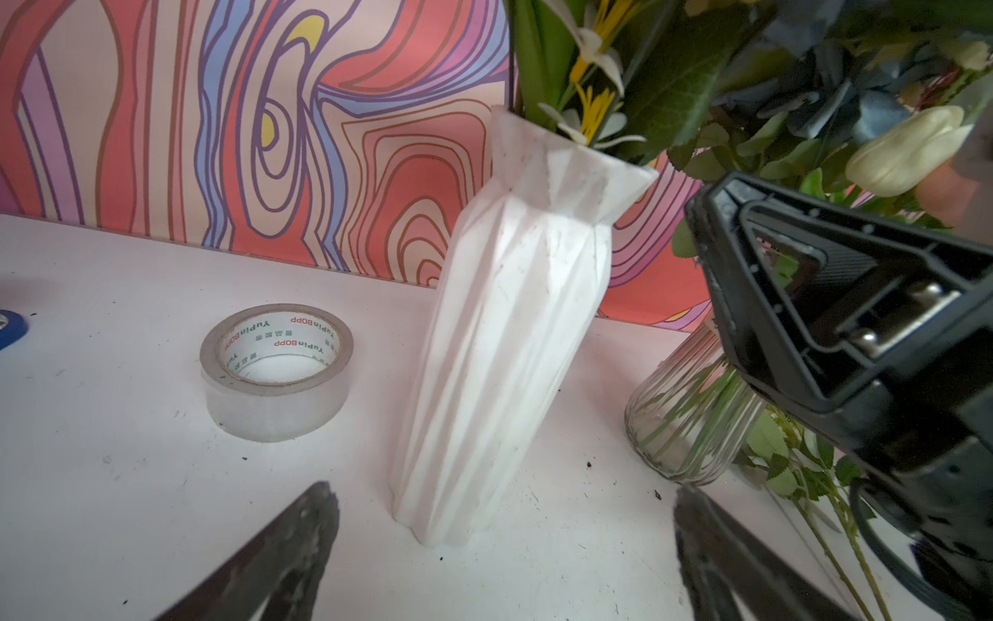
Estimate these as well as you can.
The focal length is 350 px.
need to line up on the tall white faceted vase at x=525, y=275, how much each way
0.011 m right, 0.036 m up

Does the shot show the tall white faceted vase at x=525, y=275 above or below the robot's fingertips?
above

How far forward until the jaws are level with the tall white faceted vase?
0.065 m

